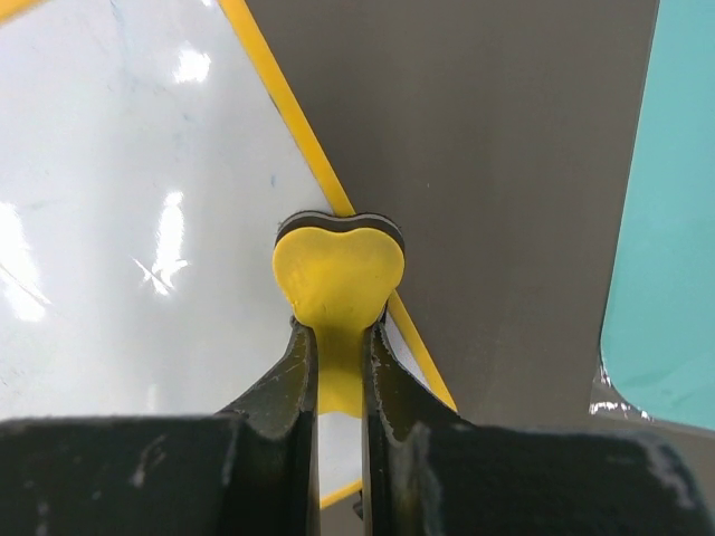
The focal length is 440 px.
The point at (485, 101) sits 0.232 m from the camera.
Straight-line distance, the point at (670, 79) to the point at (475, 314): 0.157 m.
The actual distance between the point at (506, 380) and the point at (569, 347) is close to 0.035 m.
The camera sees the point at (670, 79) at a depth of 0.223 m.
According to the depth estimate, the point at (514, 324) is 0.223 m from the camera.
